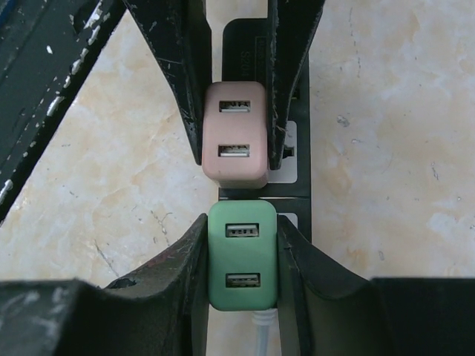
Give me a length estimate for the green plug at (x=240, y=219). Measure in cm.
3.9 cm
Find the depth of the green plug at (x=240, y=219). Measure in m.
0.117 m
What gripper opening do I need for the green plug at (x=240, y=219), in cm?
2.4 cm
